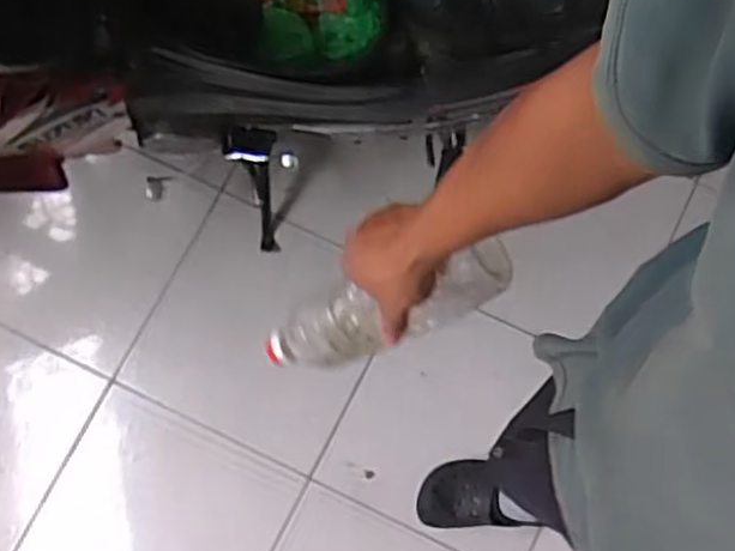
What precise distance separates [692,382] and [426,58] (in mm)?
729

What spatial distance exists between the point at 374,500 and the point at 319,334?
790 millimetres

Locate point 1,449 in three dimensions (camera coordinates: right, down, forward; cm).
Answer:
(-66.7, 33.4, 161.6)

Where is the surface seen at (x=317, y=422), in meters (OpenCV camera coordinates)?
(-0.084, 0.282, 1.553)

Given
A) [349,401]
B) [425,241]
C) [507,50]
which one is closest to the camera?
[425,241]

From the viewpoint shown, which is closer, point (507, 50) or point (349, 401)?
point (507, 50)

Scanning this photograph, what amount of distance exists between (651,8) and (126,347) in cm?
147.1

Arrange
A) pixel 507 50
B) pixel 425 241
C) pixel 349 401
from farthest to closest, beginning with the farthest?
pixel 349 401 → pixel 507 50 → pixel 425 241

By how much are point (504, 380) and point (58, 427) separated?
2.814 feet

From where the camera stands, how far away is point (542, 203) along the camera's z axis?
0.532 m

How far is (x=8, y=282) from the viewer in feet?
6.455

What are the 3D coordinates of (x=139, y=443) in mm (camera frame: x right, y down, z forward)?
(-411, 320, 1576)

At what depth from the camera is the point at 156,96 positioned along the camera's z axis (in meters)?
1.286

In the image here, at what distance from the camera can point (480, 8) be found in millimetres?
912

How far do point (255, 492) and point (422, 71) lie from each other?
35.20 inches

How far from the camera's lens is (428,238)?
1.989 feet

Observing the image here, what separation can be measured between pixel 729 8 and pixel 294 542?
1369 mm

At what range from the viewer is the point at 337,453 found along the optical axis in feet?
5.008

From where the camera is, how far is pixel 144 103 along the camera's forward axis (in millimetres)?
1304

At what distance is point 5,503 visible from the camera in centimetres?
160.4

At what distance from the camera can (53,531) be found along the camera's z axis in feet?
5.255
